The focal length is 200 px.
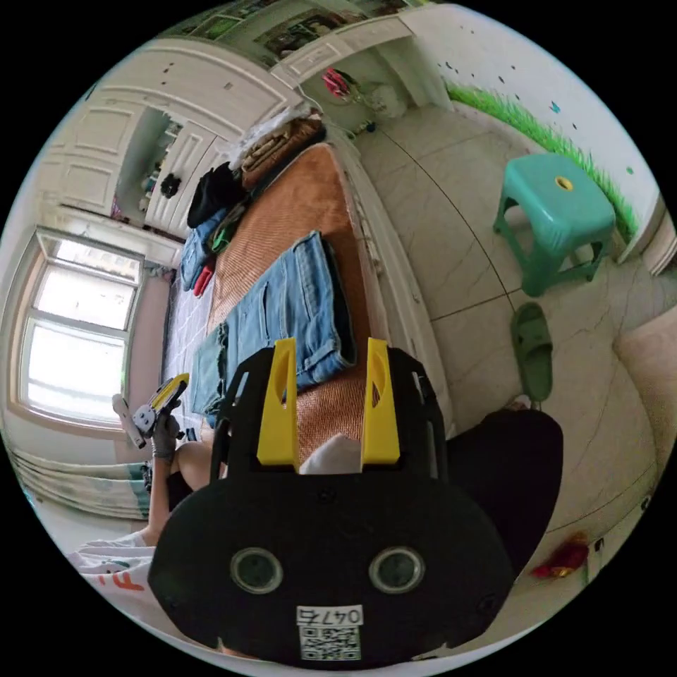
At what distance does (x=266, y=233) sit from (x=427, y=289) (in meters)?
0.54

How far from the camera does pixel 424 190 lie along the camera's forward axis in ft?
2.26

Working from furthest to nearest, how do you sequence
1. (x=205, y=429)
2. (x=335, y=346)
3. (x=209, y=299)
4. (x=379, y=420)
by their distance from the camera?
(x=209, y=299), (x=205, y=429), (x=335, y=346), (x=379, y=420)

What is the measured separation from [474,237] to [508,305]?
0.907 ft

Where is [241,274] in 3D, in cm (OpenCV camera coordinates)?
(-28.5, -19.7, 50.1)

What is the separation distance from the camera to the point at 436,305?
0.61m

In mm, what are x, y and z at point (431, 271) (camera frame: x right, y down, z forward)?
(319, -259, 636)

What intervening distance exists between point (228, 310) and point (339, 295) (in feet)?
1.38

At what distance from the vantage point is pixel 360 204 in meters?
0.31

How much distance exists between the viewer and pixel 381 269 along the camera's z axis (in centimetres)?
26.4

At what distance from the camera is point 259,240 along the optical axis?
47.2cm

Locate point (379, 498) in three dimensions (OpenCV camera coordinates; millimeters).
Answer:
(10, 42, 44)

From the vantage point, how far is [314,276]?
25.6 centimetres

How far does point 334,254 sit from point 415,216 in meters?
0.66

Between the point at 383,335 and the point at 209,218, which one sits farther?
the point at 209,218

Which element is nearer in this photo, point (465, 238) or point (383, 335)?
point (383, 335)

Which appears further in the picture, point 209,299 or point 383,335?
point 209,299

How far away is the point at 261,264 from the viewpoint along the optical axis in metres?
0.42

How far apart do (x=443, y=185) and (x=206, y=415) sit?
126.0 centimetres

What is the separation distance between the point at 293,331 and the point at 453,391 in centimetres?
51.2

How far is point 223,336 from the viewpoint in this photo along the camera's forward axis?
0.47 metres

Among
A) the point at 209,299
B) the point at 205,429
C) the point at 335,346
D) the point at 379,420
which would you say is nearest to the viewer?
the point at 379,420

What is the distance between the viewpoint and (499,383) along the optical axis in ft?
1.54
